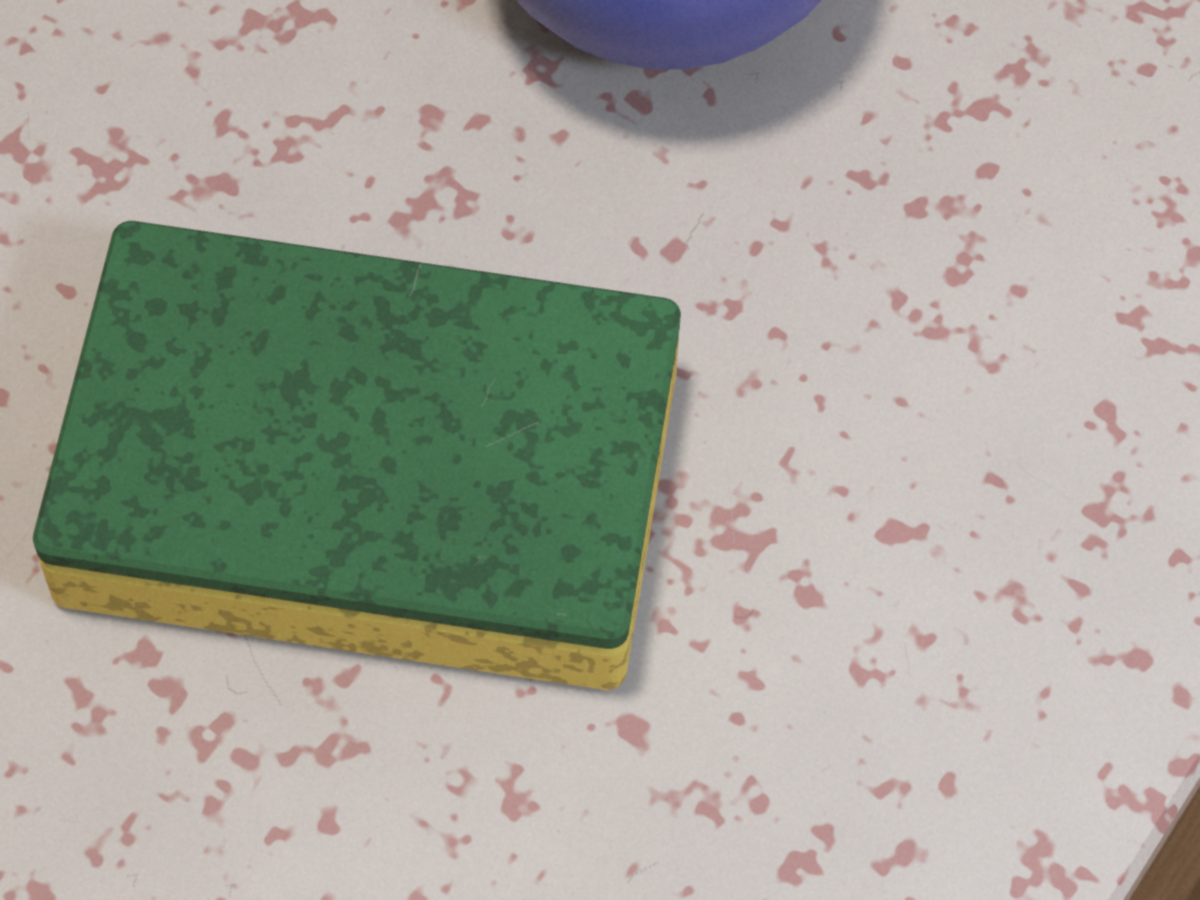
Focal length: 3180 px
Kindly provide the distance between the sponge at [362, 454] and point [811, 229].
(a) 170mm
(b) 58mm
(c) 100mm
c
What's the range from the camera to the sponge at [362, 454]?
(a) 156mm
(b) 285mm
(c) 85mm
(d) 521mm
d
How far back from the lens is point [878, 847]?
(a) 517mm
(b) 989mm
a
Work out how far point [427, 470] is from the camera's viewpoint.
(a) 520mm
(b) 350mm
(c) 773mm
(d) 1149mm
a
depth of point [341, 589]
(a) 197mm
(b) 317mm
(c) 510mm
c
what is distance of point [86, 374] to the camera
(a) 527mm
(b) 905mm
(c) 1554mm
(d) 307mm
a
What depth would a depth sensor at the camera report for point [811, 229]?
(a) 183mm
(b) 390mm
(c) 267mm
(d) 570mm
d
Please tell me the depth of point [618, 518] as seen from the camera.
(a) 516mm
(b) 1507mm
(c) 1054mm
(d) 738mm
a
